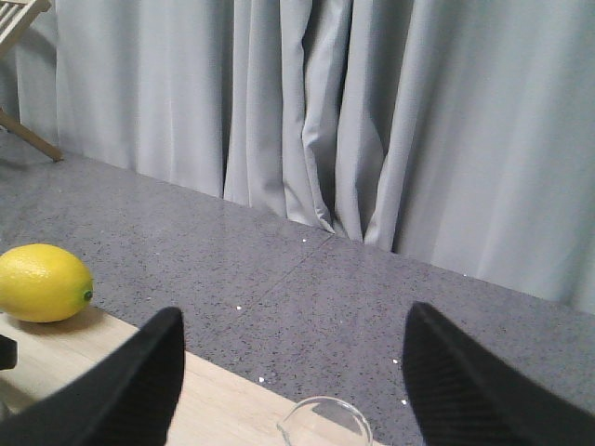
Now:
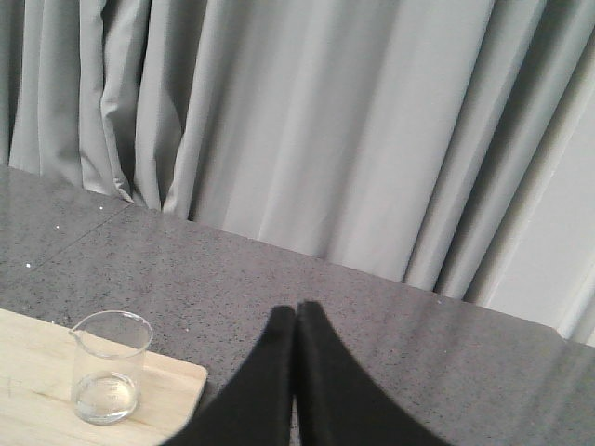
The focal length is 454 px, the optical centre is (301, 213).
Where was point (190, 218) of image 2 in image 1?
[393, 250]
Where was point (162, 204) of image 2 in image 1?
[363, 235]
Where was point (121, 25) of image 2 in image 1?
[321, 50]
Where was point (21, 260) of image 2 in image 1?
[233, 302]
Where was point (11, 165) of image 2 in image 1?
[225, 199]
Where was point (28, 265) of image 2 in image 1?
[239, 307]
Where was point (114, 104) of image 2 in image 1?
[315, 133]
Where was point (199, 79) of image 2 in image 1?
[404, 95]
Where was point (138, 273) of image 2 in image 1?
[344, 320]
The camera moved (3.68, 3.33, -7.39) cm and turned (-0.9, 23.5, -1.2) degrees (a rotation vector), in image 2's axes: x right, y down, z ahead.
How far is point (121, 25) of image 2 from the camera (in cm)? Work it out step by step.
In image 1: (321, 50)
Lens distortion: small
With the camera's turn undone = (321, 50) rotated by (0.9, -23.5, 1.2) degrees = (130, 29)
Disparity in x = 130 - 121 = 9 px, too small to triangulate
Depth ≈ 59.6 cm
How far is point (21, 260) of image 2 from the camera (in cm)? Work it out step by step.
In image 1: (233, 302)
Lens distortion: small
With the camera's turn undone = (233, 302) rotated by (0.9, -23.5, 1.2) degrees = (15, 305)
Disparity in y = 305 - 260 = 45 px
Pixels from centre = 305 - 213 = 92 px
Depth = (focal length × move down - pixels from centre × move ahead) / disparity = (454 × 3.33 - 92 × (-7.39)) / 45 = (1511.82 - (-679.88)) / 45 = 2191.7 / 45 = 48.7 cm
